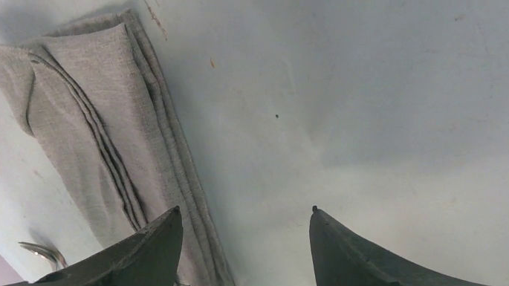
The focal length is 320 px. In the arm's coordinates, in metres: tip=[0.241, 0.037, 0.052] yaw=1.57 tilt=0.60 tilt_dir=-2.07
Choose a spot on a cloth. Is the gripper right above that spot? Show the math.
Cloth: pixel (80, 81)
Where the gripper would land: (285, 169)
Offset right in the image ≈ -0.154 m
Offset up in the image ≈ 0.027 m
Image right, in the arm's axes = (cos(yaw), sin(yaw)) = (cos(1.57), sin(1.57)) = (0.001, 1.000)
Image up, in the arm's axes = (-sin(yaw), cos(yaw)) = (-1.000, 0.001)
Move = offset right × image right + offset up × image up = -0.154 × (0.001, 1.000) + 0.027 × (-1.000, 0.001) = (-0.027, -0.154) m
Goal = tip + move = (0.241, 0.037) + (-0.027, -0.154) = (0.214, -0.117) m
Length of the move = √((-0.027)² + (-0.154)²) = 0.156 m
Lined up (within 0.02 m)? 0.156 ≥ 0.02, so no
